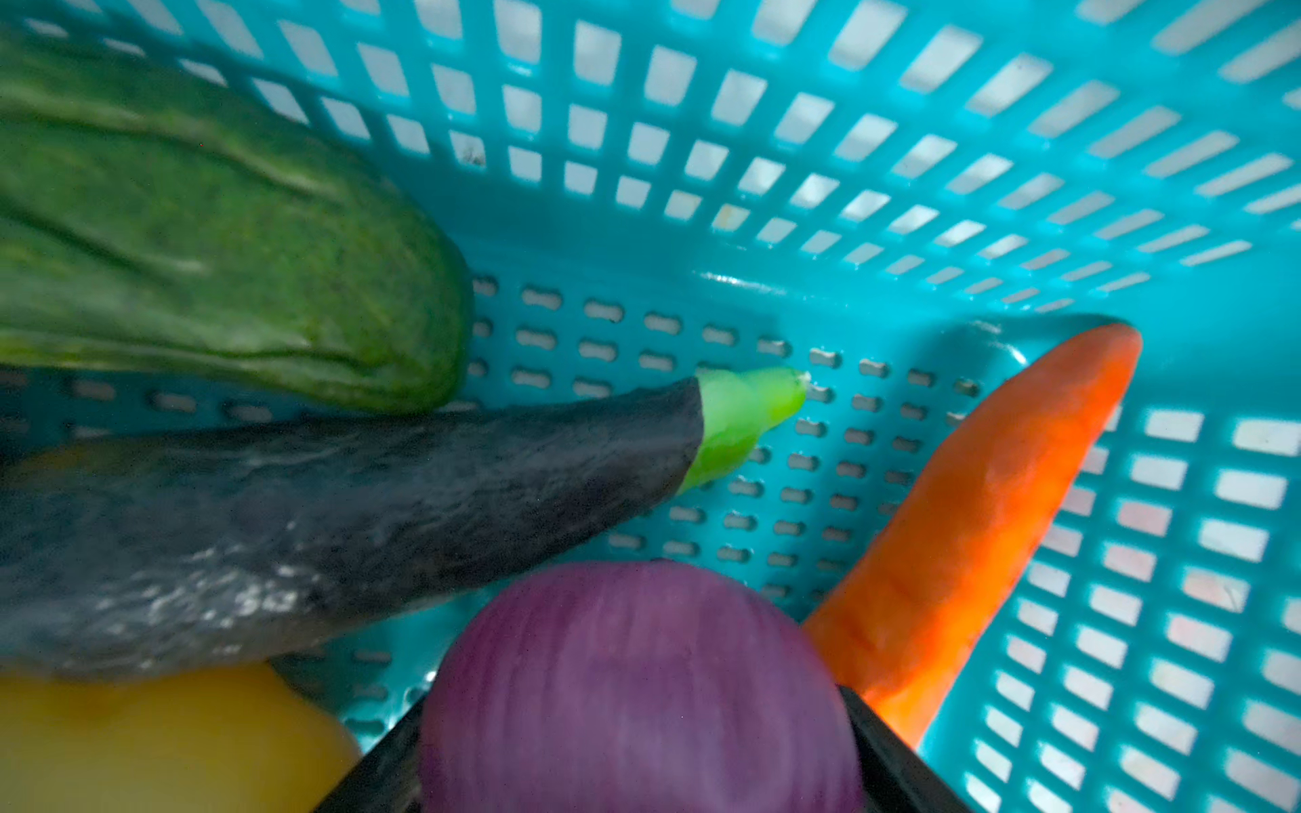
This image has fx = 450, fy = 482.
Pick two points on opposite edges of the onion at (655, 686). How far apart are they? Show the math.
Actual size ≈ 6.2 cm
Edge pixels: (432, 686), (835, 686)
Size in the image = 835 - 432 = 403 px
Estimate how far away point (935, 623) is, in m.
0.100
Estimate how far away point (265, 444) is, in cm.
7.6
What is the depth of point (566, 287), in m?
0.110
